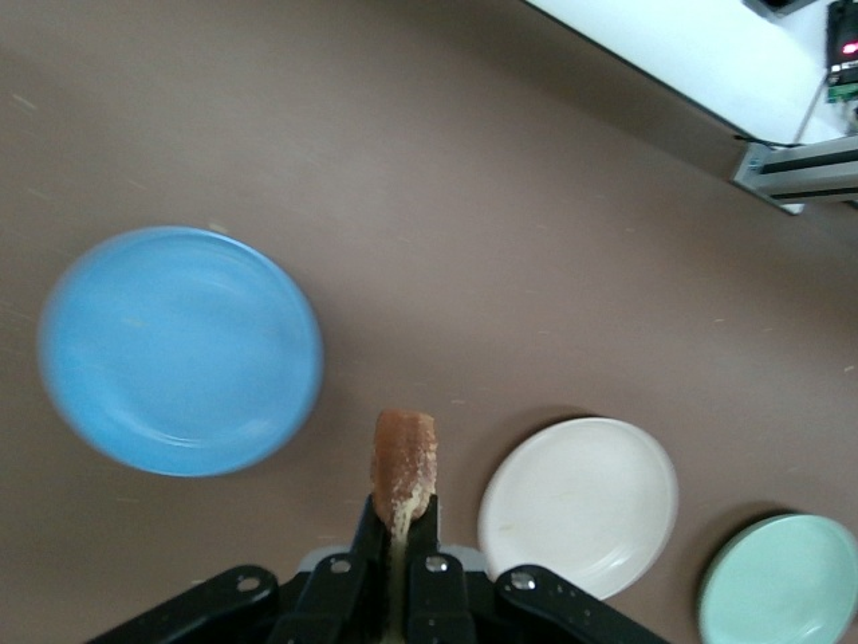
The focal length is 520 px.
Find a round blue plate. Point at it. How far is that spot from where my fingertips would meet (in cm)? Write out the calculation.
Where the fingertips would meet: pixel (400, 524), depth ≈ 16.4 cm
Round blue plate: pixel (180, 352), depth ≈ 42.0 cm
Ahead = object depth - fingertip depth = 42.0 - 16.4 = 25.6 cm
Right of the fingertips ≈ -19.5 cm
Down from the fingertips ≈ -4.3 cm
Straight-line distance = sqrt(ahead^2 + right^2 + down^2) = sqrt(25.6^2 + (-19.5)^2 + (-4.3)^2) = 32.5 cm
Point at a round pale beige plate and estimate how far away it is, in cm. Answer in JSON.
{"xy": [579, 506], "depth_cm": 51.7}
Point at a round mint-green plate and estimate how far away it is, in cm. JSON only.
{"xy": [783, 585], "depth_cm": 58.0}
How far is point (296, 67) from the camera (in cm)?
40.7
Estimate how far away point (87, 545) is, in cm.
43.9
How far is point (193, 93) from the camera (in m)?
0.397
